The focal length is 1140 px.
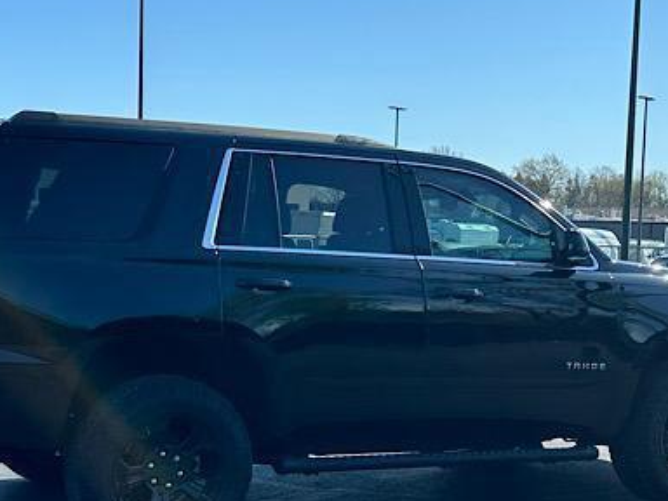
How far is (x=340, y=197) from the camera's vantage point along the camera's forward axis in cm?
614

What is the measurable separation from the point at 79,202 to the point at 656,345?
3.56 m

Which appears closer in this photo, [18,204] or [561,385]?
[18,204]

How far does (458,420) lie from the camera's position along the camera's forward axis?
20.6 ft

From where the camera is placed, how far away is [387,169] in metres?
6.33

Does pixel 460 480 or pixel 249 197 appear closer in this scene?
pixel 249 197

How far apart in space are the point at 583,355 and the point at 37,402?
124 inches

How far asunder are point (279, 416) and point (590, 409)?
6.51ft

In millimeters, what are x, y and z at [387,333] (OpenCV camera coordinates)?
(281, 438, 6021)

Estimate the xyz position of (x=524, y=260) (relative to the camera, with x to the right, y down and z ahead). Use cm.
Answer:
(110, 6, 658)

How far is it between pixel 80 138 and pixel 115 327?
963 mm

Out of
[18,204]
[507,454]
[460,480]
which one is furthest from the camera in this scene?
[460,480]

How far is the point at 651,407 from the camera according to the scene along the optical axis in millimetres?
6879

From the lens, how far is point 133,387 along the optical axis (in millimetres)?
5521

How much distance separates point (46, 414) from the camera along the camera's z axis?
534 cm

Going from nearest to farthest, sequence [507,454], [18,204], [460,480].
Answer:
1. [18,204]
2. [507,454]
3. [460,480]

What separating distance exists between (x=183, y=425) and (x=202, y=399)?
7.2 inches

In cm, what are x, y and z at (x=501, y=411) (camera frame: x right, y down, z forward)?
(95, 91, 640)

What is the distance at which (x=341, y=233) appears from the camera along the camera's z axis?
19.9 ft

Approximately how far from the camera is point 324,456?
6.30 meters

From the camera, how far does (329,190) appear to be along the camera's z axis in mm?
6134

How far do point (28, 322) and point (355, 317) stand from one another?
5.48 ft

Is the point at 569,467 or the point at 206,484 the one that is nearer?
the point at 206,484
